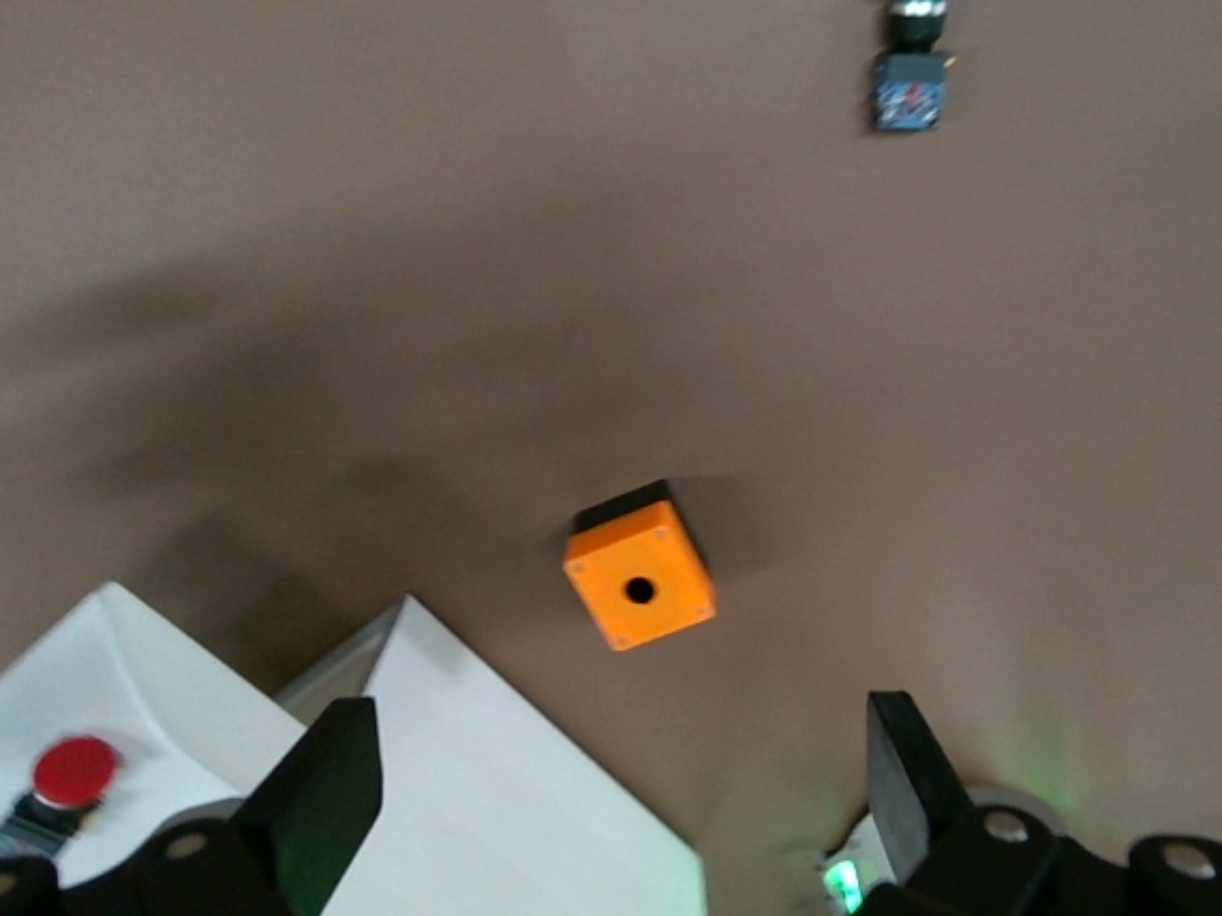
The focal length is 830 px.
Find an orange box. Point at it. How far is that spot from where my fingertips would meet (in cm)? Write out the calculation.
Where the fingertips would meet: at (624, 707), depth ≈ 16.4 cm
Orange box: at (634, 563), depth ≈ 53.1 cm
Forward = object depth - fingertip depth = 53.1 - 16.4 = 36.7 cm
Right of the fingertips ≈ -1.8 cm
Down from the fingertips ≈ 4.2 cm
Total distance = √(forward² + right² + down²) = √(36.7² + (-1.8)² + 4.2²) = 37.0 cm
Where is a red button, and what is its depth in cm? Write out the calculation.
Location: (71, 775)
Edges: (74, 737), (74, 807)
Size in pixels = 807 - 737 = 70 px
Physical size ≈ 3.6 cm
Distance from the camera = focal length × physical size / size in pixels = 830 × 3.6 / 70 = 42.7 cm
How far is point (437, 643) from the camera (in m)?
0.597
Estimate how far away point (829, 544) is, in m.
0.599
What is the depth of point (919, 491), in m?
0.583
